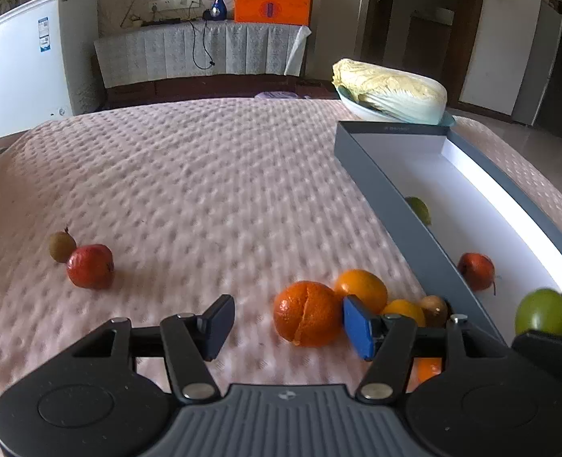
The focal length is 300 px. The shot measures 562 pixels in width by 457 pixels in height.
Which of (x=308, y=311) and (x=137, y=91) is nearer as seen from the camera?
(x=308, y=311)

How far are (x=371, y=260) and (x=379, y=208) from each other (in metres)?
0.056

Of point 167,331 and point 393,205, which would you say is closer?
point 167,331

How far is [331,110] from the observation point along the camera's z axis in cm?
45.0

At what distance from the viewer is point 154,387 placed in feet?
0.191

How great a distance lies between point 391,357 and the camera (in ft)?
0.238

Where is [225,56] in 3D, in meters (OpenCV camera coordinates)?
(-0.309, -0.946, 1.445)

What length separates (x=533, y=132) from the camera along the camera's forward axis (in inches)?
93.02

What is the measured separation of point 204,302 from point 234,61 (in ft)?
5.341

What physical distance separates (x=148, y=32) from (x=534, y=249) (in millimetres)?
1802

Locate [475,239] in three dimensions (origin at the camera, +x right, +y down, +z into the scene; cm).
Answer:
(18.7, 1.0, 24.7)

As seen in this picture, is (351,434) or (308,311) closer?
(351,434)

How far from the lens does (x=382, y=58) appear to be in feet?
9.496

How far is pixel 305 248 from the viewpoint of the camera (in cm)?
23.1

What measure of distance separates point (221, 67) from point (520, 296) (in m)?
1.696

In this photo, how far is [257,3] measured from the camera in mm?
1271

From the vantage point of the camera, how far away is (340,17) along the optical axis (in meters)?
1.649

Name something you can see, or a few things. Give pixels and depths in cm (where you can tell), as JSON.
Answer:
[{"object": "cabbage", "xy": [389, 91], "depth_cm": 41.0}, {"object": "split-peel orange", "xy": [307, 312], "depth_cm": 15.1}, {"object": "red fruit", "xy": [89, 267], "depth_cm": 17.1}, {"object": "small brownish fruit", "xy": [61, 247], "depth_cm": 19.1}, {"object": "yellow fruit", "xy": [404, 311]}, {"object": "small brown fruit", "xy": [434, 308], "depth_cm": 16.6}]
